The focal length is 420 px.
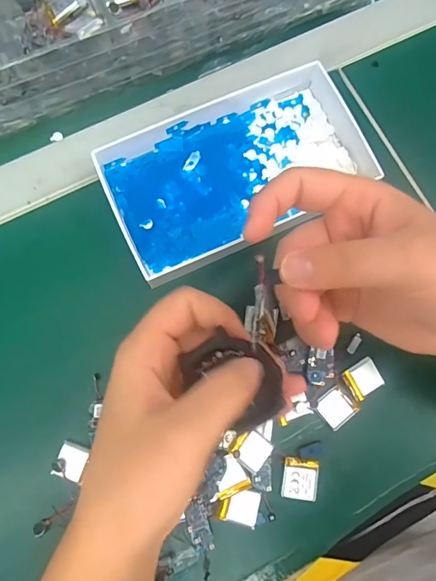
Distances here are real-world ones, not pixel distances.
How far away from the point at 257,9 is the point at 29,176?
206 millimetres

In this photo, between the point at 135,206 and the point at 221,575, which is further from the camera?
the point at 135,206

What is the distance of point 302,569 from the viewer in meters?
0.253

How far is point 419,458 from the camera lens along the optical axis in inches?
10.53

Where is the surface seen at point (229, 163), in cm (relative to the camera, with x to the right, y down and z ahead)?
(0.8, -9.2, 30.4)

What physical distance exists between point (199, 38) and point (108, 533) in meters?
0.318

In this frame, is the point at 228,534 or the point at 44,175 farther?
the point at 44,175

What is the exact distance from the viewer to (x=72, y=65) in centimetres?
29.4

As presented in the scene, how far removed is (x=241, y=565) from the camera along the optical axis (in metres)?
0.253

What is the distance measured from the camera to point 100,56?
0.964 ft

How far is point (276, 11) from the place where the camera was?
313 mm

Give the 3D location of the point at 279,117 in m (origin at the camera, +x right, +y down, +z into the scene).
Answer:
(0.046, -0.129, 0.311)

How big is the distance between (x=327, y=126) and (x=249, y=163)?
65mm

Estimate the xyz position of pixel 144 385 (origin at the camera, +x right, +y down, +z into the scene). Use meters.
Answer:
(-0.032, 0.042, 0.184)

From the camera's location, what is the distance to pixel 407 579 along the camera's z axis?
252 mm

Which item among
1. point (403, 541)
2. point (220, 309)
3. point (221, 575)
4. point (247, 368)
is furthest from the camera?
point (403, 541)

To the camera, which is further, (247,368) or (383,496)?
(383,496)

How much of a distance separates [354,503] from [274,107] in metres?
0.278

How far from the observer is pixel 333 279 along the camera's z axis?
0.571ft

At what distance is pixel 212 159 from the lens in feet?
0.998

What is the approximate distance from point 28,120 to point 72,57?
2.14 inches

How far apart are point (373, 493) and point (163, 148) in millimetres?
270

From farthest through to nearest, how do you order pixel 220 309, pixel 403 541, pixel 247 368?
pixel 403 541
pixel 220 309
pixel 247 368
